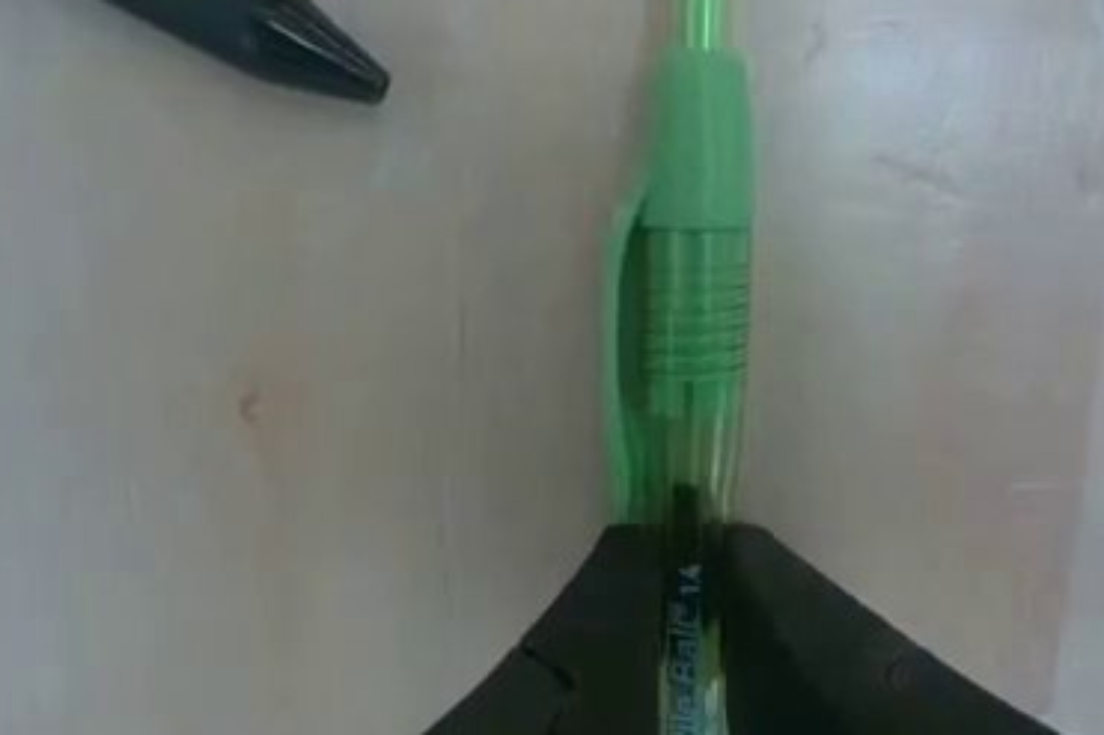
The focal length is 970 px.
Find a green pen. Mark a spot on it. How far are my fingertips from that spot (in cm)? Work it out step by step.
Where the fingertips would meet: at (681, 565), depth ≈ 10.9 cm
Green pen: at (679, 245), depth ≈ 9.7 cm
Ahead = object depth - fingertip depth = 9.7 - 10.9 = -1.2 cm
Right of the fingertips ≈ -0.1 cm
Down from the fingertips ≈ -3.4 cm
Straight-line distance = √(ahead² + right² + down²) = √((-1.2)² + (-0.1)² + (-3.4)²) = 3.6 cm
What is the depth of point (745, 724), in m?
0.083
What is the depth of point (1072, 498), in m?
0.108
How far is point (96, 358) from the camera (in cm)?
10.3
